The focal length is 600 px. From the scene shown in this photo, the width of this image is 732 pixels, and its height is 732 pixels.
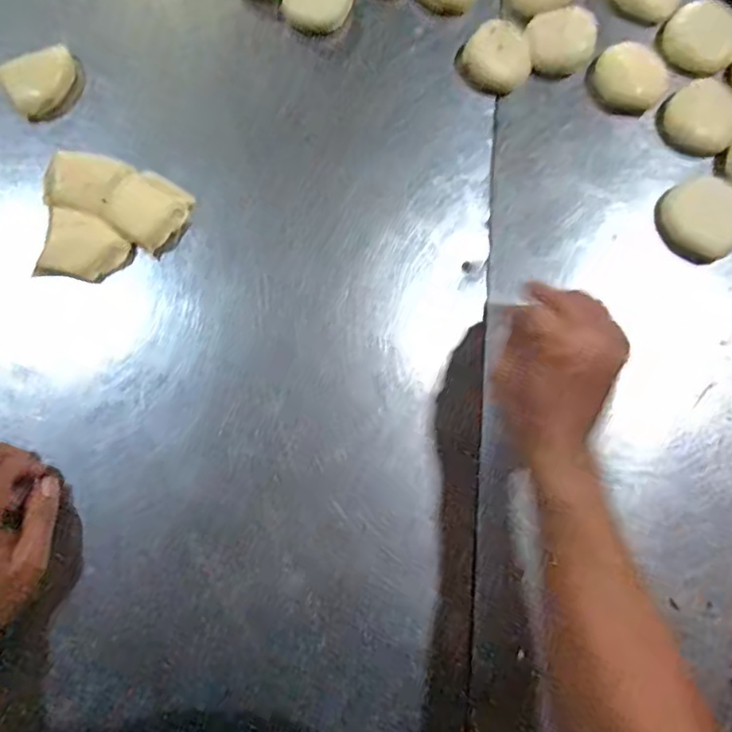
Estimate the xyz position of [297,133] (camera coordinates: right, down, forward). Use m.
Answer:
(-0.061, -0.205, 0.519)

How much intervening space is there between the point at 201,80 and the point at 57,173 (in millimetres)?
152

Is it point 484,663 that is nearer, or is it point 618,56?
point 484,663

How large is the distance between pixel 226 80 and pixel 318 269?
0.636 ft

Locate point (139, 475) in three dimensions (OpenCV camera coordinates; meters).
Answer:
(-0.179, 0.086, 0.472)

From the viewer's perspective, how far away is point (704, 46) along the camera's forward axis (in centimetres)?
55.4

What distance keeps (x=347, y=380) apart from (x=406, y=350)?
0.054m

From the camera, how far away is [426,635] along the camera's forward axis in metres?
0.466

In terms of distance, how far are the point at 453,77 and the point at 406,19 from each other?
2.75 inches

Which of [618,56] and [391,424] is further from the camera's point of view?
[618,56]

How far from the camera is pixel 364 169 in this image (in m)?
0.524

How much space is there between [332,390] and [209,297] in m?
0.127

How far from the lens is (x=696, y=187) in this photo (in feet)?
1.744

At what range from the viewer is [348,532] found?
1.554 feet

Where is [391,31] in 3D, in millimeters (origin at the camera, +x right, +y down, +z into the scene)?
(22, -306, 539)

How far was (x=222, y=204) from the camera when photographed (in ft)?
1.647

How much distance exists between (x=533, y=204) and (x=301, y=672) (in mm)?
422

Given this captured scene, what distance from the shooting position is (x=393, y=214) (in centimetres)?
51.8

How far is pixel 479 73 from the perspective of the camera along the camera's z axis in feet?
1.753

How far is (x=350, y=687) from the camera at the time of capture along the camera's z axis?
0.447 m

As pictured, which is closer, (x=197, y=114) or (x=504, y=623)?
(x=504, y=623)
